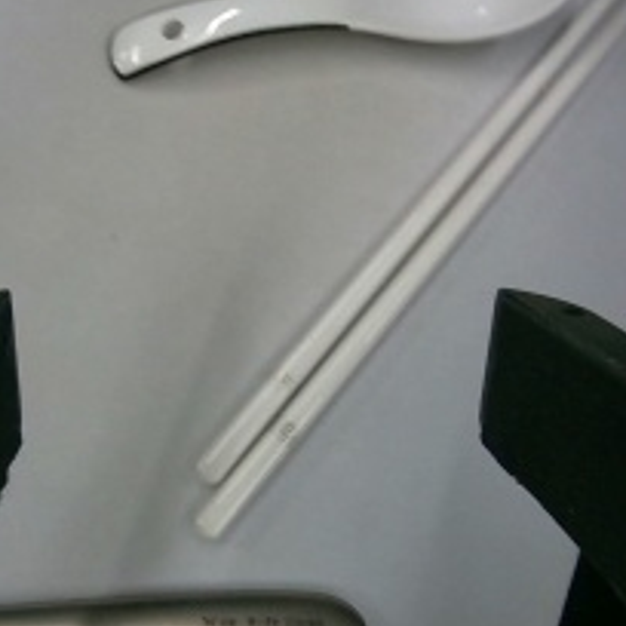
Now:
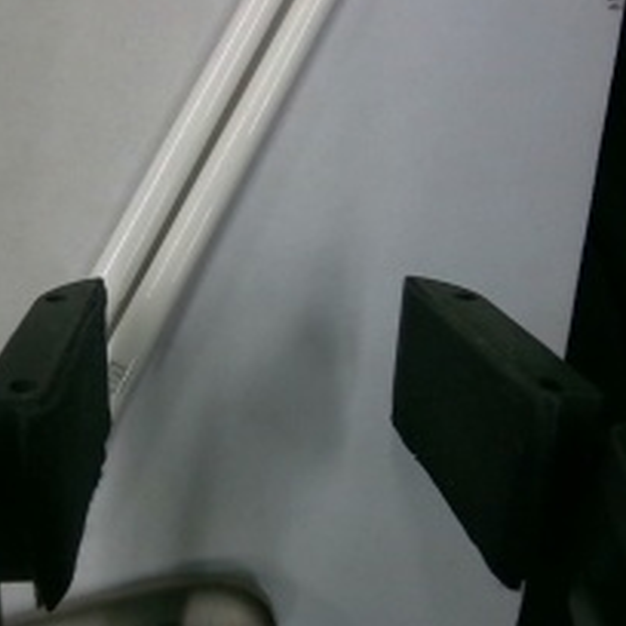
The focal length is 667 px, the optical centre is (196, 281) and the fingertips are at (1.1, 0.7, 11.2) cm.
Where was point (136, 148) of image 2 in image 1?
[323, 285]
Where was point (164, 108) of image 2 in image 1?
[348, 263]
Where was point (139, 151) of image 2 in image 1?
[325, 287]
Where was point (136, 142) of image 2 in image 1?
[325, 281]
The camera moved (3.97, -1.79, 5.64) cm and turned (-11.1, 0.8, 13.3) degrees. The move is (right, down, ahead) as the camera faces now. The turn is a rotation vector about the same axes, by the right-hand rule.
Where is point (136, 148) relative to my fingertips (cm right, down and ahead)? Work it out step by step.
Same point in image 1: (323, 285)
Lens distortion: small
With the camera's turn undone = (323, 285) rotated by (11.1, -0.8, -13.3) degrees = (298, 126)
Shift in x = 298 − 136 = 162 px
Pixels from centre = 298 − 196 = 102 px
Depth = (focal length × move right − pixels from centre × move ahead) / shift = (667 × 3.97 − 102 × 5.64) / 162 = (2647.99 − 575.28) / 162 = 2072.71 / 162 = 12.8 cm
Right of the camera = (x − centre x) × depth / focal length = (136 − 196) × 12.8 / 667 = -1.2 cm
Down from the camera = (y − centre y) × depth / focal length = (148 − 281) × 12.8 / 667 = -2.6 cm
From the fingertips = (right, down, depth) − fingertips = (-1.2, -2.6, 12.8) − (1.1, 0.7, 11.2) = (-2.3, -3.3, 1.6) cm
Between the fingers? no
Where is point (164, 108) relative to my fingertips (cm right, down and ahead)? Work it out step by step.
Same point in image 1: (348, 263)
Lens distortion: small
With the camera's turn undone = (348, 263) rotated by (11.1, -0.8, -13.3) degrees = (319, 98)
Shift in x = 319 − 164 = 155 px
Pixels from centre = 319 − 196 = 123 px
Depth = (focal length × move right − pixels from centre × move ahead) / shift = (667 × 3.97 − 123 × 5.64) / 155 = (2647.99 − 693.72) / 155 = 1954.27 / 155 = 12.6 cm
Right of the camera = (x − centre x) × depth / focal length = (164 − 196) × 12.6 / 667 = -0.6 cm
Down from the camera = (y − centre y) × depth / focal length = (108 − 281) × 12.6 / 667 = -3.3 cm
From the fingertips = (right, down, depth) − fingertips = (-0.6, -3.3, 12.6) − (1.1, 0.7, 11.2) = (-1.7, -4.0, 1.4) cm
Between the fingers? no
